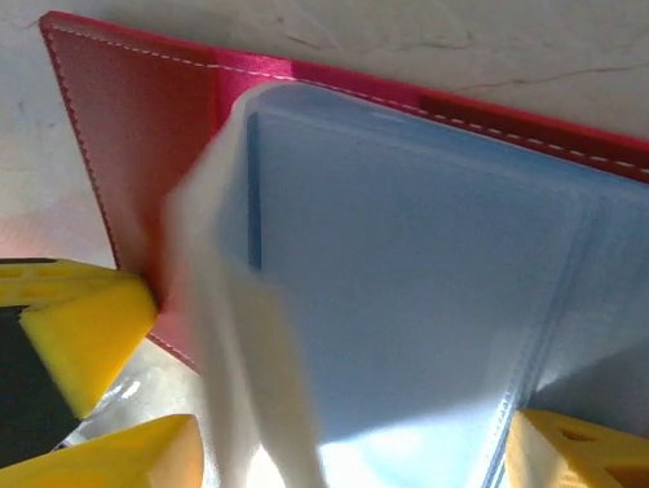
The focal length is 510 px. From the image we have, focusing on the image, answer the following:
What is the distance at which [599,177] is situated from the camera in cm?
7.1

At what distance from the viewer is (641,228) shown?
2.81 inches

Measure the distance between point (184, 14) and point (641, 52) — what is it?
0.09 metres

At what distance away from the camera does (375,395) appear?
11.3 centimetres

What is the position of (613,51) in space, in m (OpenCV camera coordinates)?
(0.038, -0.025, 0.065)

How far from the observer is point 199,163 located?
0.12 m

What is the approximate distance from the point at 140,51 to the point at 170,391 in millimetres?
130

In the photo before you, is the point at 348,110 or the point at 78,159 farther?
the point at 78,159

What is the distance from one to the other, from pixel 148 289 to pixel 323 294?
7.8 centimetres

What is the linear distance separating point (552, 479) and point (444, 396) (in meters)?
0.03

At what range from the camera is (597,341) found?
7.9 cm

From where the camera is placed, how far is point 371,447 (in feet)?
0.40

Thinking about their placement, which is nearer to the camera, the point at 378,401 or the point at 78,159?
the point at 378,401

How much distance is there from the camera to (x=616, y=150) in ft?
0.23

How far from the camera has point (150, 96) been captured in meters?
0.12

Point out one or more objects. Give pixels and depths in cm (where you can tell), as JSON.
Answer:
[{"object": "whitish pocket leaf", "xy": [260, 390]}, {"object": "pale-blue credit card", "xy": [415, 325], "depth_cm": 9.7}]

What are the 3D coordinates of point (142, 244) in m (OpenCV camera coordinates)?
(-0.054, 0.000, 0.153)

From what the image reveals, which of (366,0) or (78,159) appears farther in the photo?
(78,159)
